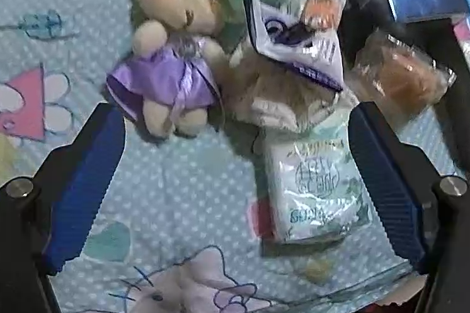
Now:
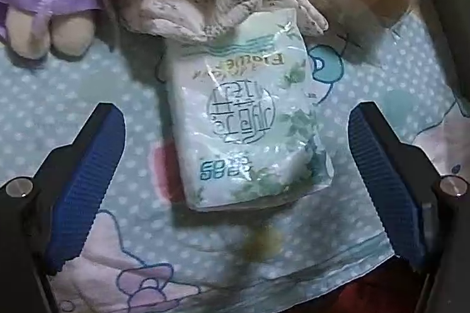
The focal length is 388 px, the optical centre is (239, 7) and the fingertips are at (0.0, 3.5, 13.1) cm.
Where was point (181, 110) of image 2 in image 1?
[277, 177]
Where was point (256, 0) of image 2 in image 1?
[333, 107]
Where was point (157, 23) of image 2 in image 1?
[265, 119]
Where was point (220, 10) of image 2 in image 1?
[310, 112]
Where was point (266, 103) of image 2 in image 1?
[334, 173]
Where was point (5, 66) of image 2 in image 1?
[136, 140]
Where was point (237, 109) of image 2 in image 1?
[315, 176]
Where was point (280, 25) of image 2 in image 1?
[341, 120]
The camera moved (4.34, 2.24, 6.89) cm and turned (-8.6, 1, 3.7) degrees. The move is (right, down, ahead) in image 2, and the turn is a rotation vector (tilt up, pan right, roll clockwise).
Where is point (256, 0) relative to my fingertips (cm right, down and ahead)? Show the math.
Match in image 1: (333, 107)
Lens distortion: too large to triangulate
Depth ≈ 13.8 cm
Right of the camera = (x - centre x) · depth / focal length = (256 - 239) · 13.8 / 388 = 0.6 cm
Down from the camera = (y - centre y) · depth / focal length = (0 - 7) · 13.8 / 388 = -0.2 cm
From the fingertips = (right, down, depth) - fingertips = (0.6, -0.2, 13.8) - (0.0, 3.5, 13.1) = (0.6, -3.7, 0.7) cm
If I closed now, would that point be between the fingertips? no
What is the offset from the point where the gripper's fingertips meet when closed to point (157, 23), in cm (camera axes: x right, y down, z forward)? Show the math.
Match in image 1: (265, 119)
Lens distortion: small
Without the rotation = (265, 119) rotated by (8.6, -1, -3.7) degrees = (263, 56)
Disparity in x = 263 - 157 = 106 px
Pixels from centre = 263 - 239 = 24 px
Depth = (focal length · move right - pixels from centre · move ahead) / disparity = (388 · 4.34 - 24 · 6.89) / 106 = (1683.92 - 165.36) / 106 = 1518.56 / 106 = 14.3 cm
Right of the camera = (x - centre x) · depth / focal length = (157 - 239) · 14.3 / 388 = -3.0 cm
Down from the camera = (y - centre y) · depth / focal length = (23 - 7) · 14.3 / 388 = 0.6 cm
From the fingertips = (right, down, depth) - fingertips = (-3.0, 0.6, 14.3) - (0.0, 3.5, 13.1) = (-3.0, -2.9, 1.2) cm
If I closed now, would that point be between the fingertips? no
